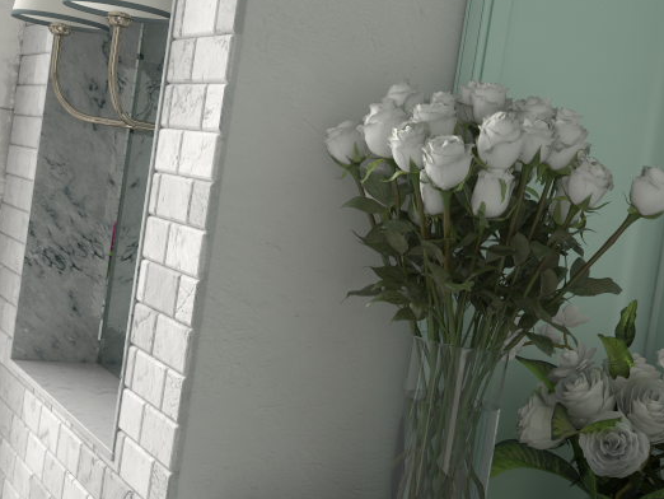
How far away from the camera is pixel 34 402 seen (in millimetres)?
2174

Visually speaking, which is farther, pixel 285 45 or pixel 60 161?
pixel 60 161

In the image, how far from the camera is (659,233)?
1.84 meters

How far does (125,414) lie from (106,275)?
2.47ft

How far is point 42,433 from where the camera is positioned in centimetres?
211

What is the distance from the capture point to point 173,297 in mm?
1599

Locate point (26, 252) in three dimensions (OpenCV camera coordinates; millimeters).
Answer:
(-631, 7, 2347)

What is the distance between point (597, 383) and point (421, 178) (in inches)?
15.1

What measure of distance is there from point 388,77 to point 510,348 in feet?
1.45

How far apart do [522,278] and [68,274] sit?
1.22 m

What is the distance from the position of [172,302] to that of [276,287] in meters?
0.15

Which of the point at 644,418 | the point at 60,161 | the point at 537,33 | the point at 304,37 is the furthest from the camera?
the point at 60,161

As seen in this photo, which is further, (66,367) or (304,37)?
(66,367)

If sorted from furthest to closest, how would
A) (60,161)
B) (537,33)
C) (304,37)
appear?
(60,161)
(537,33)
(304,37)

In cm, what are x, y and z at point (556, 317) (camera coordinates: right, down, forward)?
(32, 10, 160)

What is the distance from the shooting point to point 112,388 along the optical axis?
2.21 meters

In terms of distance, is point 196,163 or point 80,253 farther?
point 80,253

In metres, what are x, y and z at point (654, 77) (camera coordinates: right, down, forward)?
(0.52, -0.28, 1.80)

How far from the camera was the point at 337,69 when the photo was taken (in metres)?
1.59

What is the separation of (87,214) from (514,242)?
4.15ft

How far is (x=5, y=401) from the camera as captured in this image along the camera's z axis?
7.79ft

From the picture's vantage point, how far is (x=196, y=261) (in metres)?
1.54

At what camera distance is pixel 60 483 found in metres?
1.98
